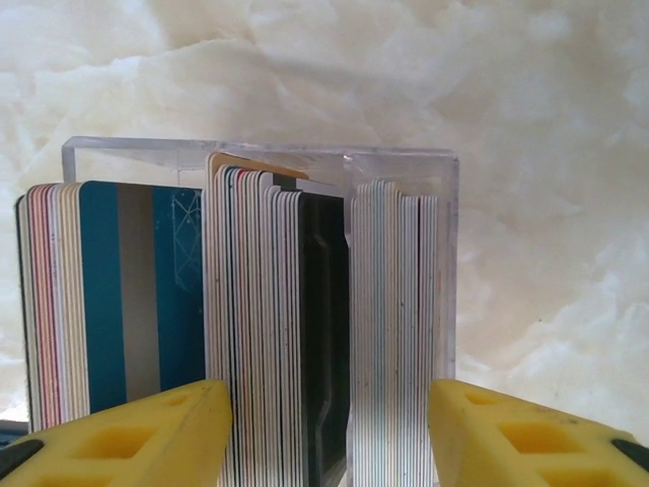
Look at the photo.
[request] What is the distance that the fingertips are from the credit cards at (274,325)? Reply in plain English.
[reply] The credit cards at (274,325) sits 0.022 meters from the gripper's fingertips.
